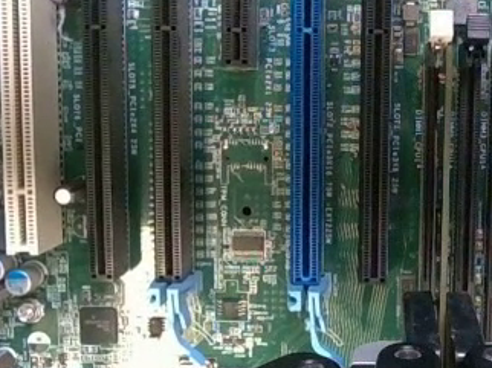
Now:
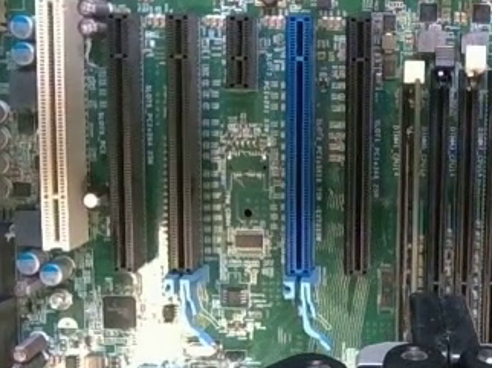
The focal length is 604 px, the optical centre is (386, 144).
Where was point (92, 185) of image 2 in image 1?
[66, 179]
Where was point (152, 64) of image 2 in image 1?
[135, 39]
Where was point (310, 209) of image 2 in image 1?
[319, 207]
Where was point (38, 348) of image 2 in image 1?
[5, 367]
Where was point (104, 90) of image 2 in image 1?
[80, 69]
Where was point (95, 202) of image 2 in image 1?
[69, 198]
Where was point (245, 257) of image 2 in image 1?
[243, 262]
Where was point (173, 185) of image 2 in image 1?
[159, 178]
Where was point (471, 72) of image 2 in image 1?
out of view
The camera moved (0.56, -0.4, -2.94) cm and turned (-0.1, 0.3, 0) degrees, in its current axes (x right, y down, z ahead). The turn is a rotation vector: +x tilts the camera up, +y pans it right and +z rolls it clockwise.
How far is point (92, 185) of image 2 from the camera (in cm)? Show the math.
Same point in image 1: (66, 179)
Lens distortion: small
With the camera's turn undone = (66, 179) rotated by (0.1, -0.3, 0) degrees = (62, 178)
Disparity in x = 62 - 92 = -30 px
Pixels from centre = 62 - 386 = -324 px
Depth = (focal length * move right - pixels from centre * move ahead) / disparity = (604 * 0.56 - (-324) * (-2.94)) / (-30) = (338.24 - 952.56) / (-30) = -614.32 / (-30) = 20.5 cm
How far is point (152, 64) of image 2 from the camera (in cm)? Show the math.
Same point in image 1: (135, 39)
Lens distortion: small
With the camera's turn undone = (135, 39) rotated by (0.1, -0.3, 0) degrees = (131, 38)
Disparity in y = 38 - 64 = -26 px
Pixels from centre = 38 - 144 = -106 px
Depth = (focal length * move down - pixels from centre * move ahead) / disparity = (604 * (-0.4) - (-106) * (-2.94)) / (-26) = (-241.6 - 311.64) / (-26) = -553.24 / (-26) = 21.3 cm
